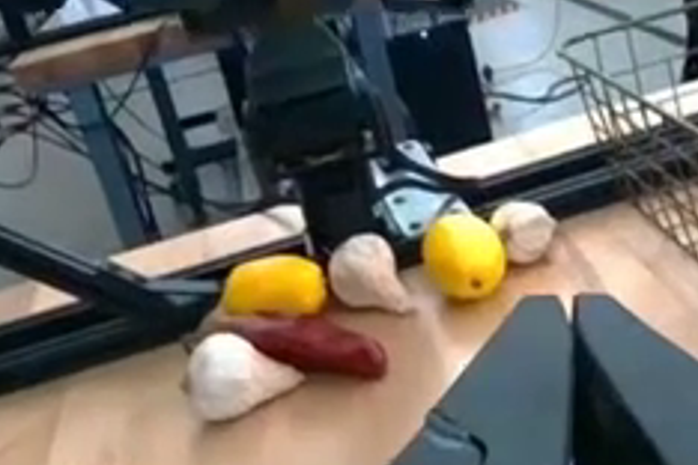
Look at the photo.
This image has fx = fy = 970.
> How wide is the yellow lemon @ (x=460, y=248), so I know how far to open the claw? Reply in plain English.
The width across the yellow lemon @ (x=460, y=248) works out to 50 mm.
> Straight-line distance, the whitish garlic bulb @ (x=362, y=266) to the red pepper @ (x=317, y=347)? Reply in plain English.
Between the whitish garlic bulb @ (x=362, y=266) and the red pepper @ (x=317, y=347), the distance is 77 mm.
